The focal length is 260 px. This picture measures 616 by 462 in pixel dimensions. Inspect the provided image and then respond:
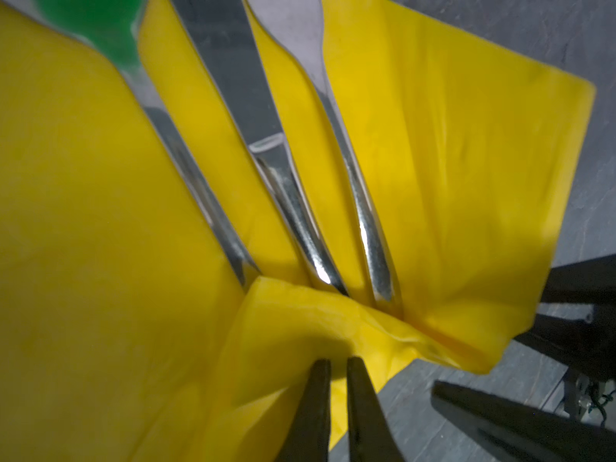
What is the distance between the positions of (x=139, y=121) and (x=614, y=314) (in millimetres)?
170

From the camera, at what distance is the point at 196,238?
0.245 feet

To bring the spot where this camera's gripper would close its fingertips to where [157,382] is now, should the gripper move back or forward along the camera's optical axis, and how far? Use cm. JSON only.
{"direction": "back", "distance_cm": 1.8}

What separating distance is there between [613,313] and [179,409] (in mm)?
158

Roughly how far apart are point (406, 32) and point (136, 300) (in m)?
0.112

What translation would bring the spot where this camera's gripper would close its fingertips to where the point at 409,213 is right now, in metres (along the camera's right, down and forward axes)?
(0.033, -0.056, 0.008)

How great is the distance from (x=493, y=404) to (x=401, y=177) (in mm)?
76

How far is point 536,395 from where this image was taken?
0.204 metres

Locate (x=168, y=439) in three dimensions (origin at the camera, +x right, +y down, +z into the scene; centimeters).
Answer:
(-4.0, 5.6, 8.0)

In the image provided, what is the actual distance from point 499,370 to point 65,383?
0.725ft

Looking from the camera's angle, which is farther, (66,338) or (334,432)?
(334,432)

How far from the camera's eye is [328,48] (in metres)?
0.080

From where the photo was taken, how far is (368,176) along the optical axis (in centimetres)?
9.3

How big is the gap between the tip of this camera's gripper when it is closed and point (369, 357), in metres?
0.016

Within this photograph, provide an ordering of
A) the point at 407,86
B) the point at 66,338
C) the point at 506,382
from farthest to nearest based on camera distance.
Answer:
the point at 506,382
the point at 407,86
the point at 66,338

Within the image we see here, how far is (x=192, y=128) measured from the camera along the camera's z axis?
0.069m

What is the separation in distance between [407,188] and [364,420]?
0.243 ft

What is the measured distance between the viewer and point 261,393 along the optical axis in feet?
0.269

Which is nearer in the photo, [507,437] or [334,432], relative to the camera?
[507,437]

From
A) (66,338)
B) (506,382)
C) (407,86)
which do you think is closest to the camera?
(66,338)

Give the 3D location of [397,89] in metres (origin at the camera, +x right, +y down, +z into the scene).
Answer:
(0.032, -0.047, 0.090)

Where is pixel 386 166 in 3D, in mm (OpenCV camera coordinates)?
(30, -23, 95)

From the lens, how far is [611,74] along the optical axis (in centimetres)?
17.5

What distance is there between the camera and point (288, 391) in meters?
0.086

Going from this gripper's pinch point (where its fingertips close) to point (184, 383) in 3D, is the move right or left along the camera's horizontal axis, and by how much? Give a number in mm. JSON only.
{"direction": "left", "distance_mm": 44}

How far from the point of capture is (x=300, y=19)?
0.075m
